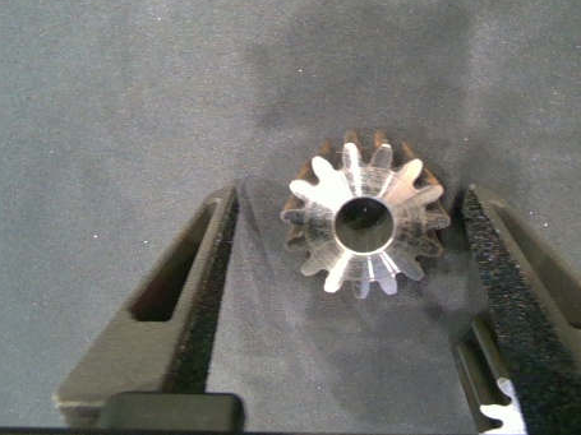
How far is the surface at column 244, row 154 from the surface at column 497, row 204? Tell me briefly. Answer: ~7.5 cm
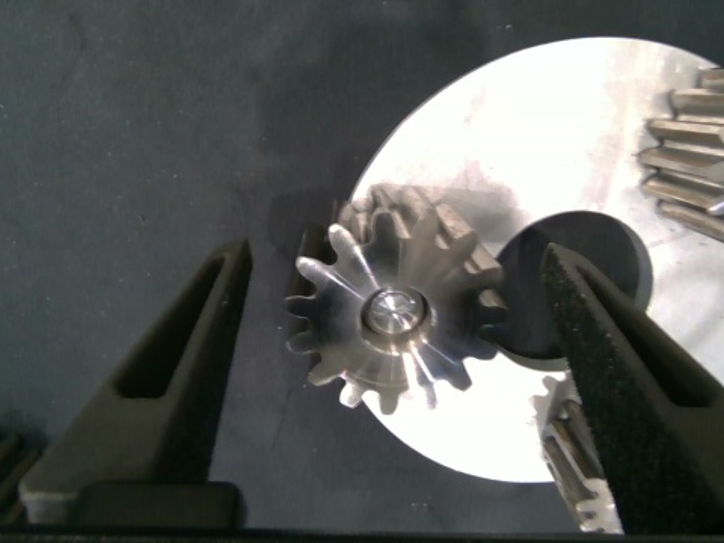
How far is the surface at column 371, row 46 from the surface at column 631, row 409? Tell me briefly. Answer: ~10.3 cm
